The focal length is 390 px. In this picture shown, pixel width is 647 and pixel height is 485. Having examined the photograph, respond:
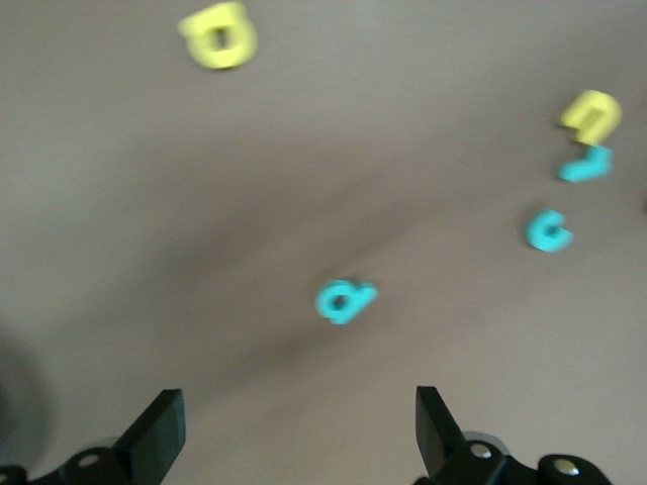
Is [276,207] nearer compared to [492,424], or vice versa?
[276,207]

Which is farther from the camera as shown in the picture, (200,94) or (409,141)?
(409,141)

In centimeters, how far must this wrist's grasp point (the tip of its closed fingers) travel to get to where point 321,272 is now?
8.6

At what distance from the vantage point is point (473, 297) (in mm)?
257

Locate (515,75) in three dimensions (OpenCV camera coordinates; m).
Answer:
(0.101, -0.092, 0.208)

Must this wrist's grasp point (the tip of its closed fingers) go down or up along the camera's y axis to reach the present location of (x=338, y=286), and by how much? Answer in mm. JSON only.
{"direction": "up", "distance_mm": 38}

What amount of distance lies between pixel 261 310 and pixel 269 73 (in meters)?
0.13

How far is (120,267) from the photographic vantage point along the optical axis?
219 millimetres

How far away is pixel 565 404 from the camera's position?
0.30m

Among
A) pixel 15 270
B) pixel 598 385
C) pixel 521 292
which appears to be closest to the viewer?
pixel 15 270

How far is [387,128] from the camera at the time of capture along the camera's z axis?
0.21 metres

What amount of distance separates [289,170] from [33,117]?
0.411 ft

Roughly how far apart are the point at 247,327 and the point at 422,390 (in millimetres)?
131

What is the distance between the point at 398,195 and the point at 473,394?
0.17 metres

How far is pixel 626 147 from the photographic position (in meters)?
0.23

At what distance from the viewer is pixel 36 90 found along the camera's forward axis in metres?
0.18

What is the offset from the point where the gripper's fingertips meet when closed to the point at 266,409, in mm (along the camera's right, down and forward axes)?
(-31, 50, 105)

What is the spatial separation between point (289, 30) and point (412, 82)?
0.221 ft

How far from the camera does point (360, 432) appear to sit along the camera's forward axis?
0.29 metres

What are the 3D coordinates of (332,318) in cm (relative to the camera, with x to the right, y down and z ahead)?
(0.3, 4.6, 24.9)

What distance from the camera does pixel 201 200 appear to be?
212 mm

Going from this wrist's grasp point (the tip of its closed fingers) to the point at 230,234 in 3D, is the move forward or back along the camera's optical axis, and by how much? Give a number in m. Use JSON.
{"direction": "forward", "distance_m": 0.056}

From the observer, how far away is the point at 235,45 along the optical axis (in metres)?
0.18

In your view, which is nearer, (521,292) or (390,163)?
(390,163)

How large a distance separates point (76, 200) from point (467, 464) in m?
0.21

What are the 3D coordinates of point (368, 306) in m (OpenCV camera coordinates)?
(0.027, 0.038, 0.249)

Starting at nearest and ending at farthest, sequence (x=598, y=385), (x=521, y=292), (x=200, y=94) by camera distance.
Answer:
(x=200, y=94), (x=521, y=292), (x=598, y=385)
